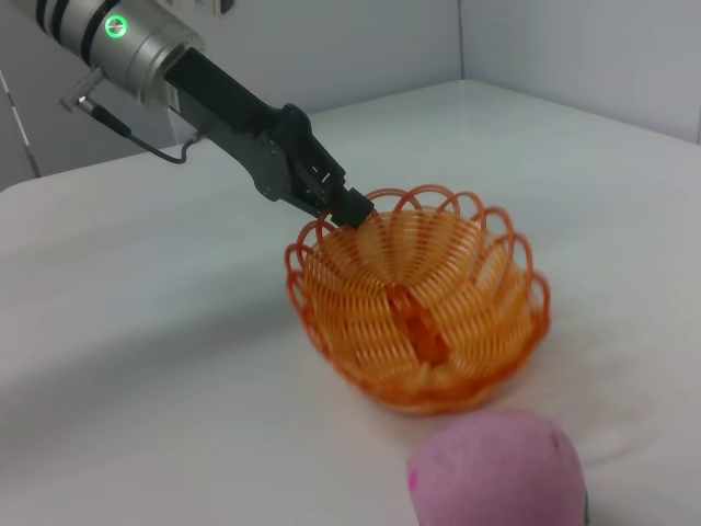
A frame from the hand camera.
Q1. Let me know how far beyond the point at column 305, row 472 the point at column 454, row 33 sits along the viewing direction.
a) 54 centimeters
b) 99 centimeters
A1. a

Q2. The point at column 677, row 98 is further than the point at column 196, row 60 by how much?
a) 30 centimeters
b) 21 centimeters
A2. b

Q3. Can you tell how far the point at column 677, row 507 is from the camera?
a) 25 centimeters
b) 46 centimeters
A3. a

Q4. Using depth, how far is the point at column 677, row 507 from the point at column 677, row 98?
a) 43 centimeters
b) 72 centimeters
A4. a

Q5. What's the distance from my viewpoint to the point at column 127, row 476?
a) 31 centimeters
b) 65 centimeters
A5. a

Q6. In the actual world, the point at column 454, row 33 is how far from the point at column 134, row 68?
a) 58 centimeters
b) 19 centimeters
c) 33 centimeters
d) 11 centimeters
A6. a

